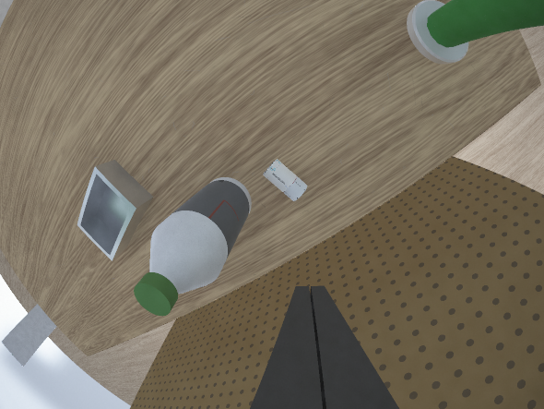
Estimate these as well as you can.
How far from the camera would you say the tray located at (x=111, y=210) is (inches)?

13.7

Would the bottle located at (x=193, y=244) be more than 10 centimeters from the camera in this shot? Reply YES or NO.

YES

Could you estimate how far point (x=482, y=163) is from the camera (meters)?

0.826

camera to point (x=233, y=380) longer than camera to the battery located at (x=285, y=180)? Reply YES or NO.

YES

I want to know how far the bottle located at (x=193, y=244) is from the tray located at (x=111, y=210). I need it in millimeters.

278

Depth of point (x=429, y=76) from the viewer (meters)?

0.229

